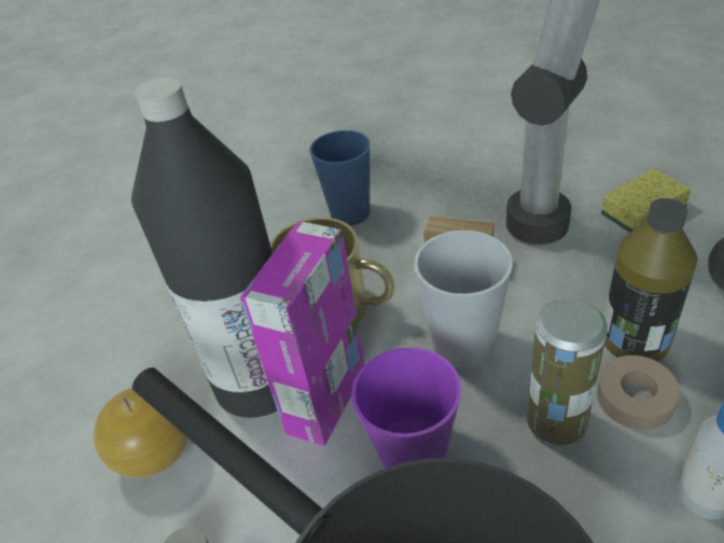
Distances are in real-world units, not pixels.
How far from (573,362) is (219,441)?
25.9cm

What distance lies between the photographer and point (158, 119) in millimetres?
449

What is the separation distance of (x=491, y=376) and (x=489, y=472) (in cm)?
20.0

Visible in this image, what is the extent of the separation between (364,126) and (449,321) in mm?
483

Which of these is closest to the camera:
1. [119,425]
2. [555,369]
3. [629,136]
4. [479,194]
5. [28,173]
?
[555,369]

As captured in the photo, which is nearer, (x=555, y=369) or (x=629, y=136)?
(x=555, y=369)

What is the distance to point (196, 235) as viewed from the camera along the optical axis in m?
0.48

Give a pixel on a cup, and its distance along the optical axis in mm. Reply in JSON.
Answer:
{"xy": [344, 177], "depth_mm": 762}

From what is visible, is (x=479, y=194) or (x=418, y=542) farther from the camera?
(x=479, y=194)

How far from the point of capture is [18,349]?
72.9 cm

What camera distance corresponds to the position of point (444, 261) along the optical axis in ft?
2.07

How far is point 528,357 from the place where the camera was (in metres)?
0.64

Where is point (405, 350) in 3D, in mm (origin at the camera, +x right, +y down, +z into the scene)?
(37, 67, 561)

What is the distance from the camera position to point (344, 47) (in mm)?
1191

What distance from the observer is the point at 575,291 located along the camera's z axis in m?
0.70

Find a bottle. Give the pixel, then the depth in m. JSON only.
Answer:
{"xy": [723, 458], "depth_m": 0.456}

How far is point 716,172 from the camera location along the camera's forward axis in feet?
2.69

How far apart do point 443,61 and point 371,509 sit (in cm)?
84.2

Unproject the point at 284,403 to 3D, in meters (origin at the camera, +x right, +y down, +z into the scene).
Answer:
(-0.065, 0.112, 0.571)
